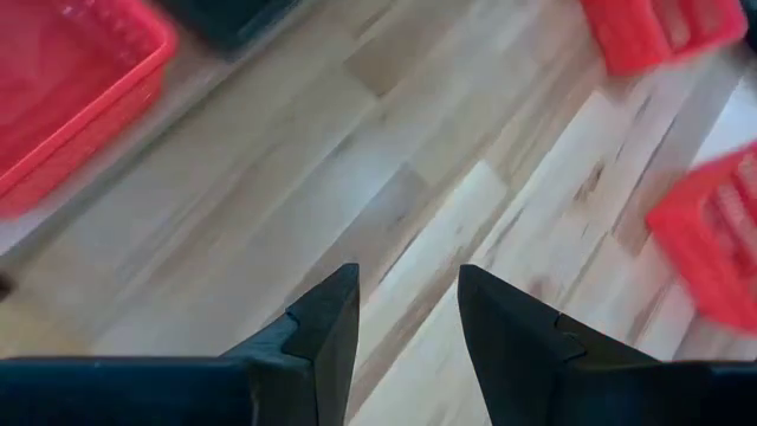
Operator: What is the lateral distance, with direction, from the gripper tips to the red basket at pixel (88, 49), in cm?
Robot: 16.7 to the left
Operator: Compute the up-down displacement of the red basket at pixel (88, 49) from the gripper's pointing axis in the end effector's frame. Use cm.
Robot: 7.0 up
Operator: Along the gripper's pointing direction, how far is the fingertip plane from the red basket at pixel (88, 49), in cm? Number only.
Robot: 12.3
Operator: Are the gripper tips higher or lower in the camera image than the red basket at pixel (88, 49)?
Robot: lower
